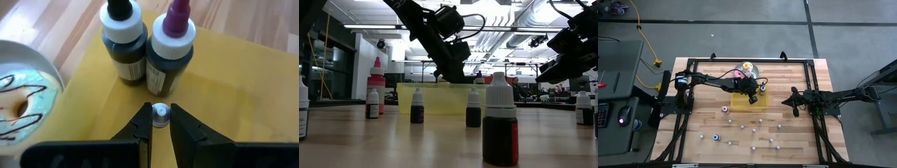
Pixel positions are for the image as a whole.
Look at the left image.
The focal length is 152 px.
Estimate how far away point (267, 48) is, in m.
0.203
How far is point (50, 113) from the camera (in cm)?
13.8
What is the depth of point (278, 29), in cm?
21.4
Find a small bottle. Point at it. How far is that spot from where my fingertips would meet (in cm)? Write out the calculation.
Where the fingertips would meet: at (164, 112), depth ~ 11.0 cm
Small bottle: at (160, 114), depth ~ 9.9 cm
Ahead = object depth - fingertip depth = 9.9 - 11.0 = -1.1 cm
Right of the fingertips ~ -0.4 cm
Down from the fingertips ~ 0.0 cm
Distance = sqrt(ahead**2 + right**2 + down**2) = sqrt((-1.1)**2 + (-0.4)**2 + 0.0**2) = 1.2 cm
